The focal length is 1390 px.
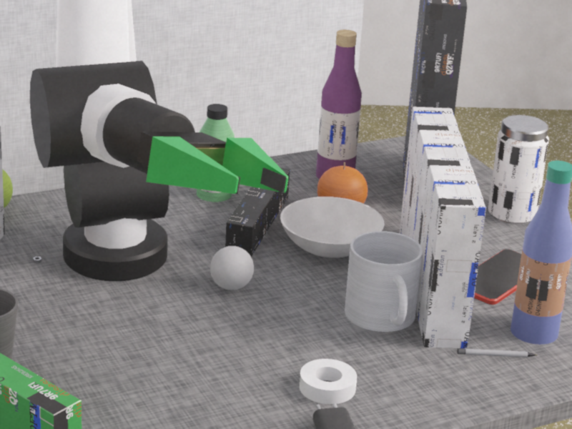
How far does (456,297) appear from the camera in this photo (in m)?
1.682

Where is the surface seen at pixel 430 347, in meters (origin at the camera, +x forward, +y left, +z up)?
(1.713, -0.177, -0.163)

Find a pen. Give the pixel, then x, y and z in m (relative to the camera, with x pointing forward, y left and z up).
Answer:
[495, 352], at (1.701, -0.255, -0.169)

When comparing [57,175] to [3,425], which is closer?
[3,425]

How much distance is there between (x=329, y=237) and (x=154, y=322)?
1.091 feet

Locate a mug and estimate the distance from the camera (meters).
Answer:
(383, 284), 1.711 meters

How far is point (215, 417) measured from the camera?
1556mm

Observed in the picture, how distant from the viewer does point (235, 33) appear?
7.928 feet

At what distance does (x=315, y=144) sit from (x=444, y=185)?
36.79 inches

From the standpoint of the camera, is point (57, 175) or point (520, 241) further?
point (57, 175)

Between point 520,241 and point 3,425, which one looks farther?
point 520,241

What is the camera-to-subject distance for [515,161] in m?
1.982

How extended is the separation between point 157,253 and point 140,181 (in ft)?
0.348

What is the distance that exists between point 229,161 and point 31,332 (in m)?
0.461

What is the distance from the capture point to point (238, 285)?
1791 mm

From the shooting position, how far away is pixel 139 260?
1809mm

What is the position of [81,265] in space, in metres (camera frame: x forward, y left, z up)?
(1.813, 0.266, -0.067)

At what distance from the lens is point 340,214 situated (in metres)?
1.977

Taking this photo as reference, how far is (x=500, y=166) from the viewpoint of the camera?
6.570 ft
